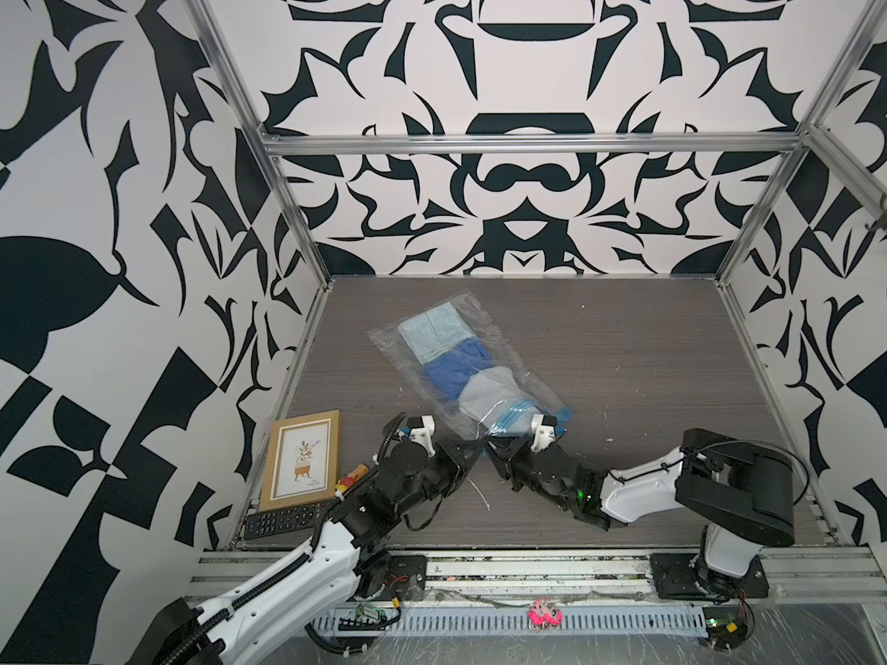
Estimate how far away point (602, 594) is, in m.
0.74
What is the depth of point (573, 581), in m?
0.77
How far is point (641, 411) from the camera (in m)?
0.98
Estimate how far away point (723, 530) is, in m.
0.48
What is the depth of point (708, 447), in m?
0.49
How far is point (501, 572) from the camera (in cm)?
77.0
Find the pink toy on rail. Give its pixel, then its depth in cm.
(541, 612), 71.2 cm
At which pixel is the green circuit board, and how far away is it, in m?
(727, 628), 0.717 m
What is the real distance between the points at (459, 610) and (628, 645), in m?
0.29
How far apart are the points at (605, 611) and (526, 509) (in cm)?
21.2
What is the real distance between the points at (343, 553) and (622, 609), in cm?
48.8
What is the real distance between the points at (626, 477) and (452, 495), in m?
0.32
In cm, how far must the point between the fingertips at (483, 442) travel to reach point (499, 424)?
4.6
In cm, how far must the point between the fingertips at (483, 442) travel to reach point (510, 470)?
10.5
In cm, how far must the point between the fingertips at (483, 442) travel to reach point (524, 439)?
10.9
